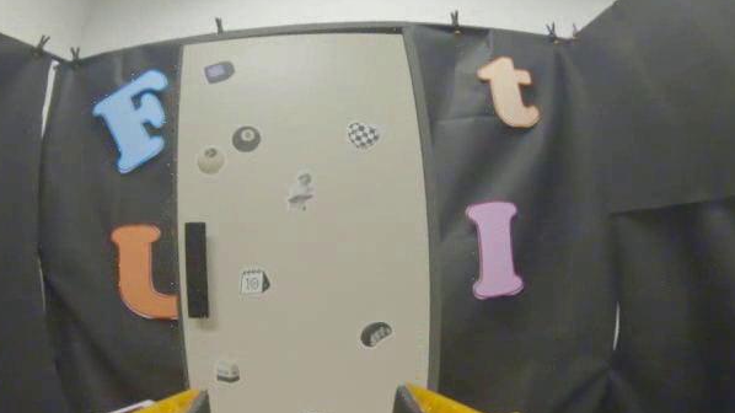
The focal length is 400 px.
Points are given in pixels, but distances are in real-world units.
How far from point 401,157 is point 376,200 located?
0.261 feet

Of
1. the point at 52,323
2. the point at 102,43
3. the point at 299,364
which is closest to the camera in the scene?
the point at 299,364

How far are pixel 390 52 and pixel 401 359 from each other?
522 millimetres

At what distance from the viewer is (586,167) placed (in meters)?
1.070

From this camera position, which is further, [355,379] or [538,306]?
[538,306]

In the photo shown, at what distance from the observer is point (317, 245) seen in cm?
51.9

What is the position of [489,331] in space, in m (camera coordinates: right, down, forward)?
(0.376, 0.407, 1.080)

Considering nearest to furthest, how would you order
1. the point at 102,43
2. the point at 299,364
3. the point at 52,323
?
the point at 299,364 → the point at 52,323 → the point at 102,43

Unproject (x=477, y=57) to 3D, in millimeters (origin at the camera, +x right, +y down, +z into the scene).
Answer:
(370, -543, 1147)

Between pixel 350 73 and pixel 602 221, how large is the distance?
92.8cm

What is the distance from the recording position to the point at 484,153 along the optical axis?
111.4cm

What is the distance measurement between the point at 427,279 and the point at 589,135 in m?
0.891

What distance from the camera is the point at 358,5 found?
4.346ft

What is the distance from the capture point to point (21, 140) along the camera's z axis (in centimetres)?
86.2

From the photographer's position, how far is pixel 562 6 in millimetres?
1253

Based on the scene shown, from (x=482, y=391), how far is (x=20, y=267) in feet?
4.828

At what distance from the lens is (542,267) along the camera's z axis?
108.7cm

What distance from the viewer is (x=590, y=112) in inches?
41.60

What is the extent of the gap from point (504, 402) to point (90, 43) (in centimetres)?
236.4

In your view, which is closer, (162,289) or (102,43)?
(162,289)

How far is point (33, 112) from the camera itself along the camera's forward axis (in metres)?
0.911

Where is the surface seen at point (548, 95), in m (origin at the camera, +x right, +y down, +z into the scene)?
(0.583, -0.401, 1.102)
